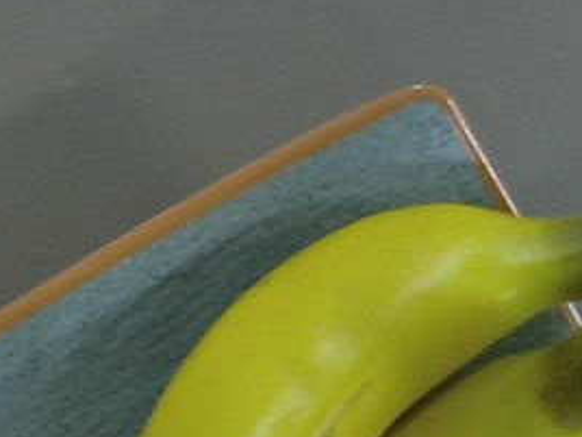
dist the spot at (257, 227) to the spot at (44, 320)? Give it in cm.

5.0

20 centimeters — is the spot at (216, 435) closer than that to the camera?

yes

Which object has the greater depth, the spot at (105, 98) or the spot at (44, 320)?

spot at (105, 98)

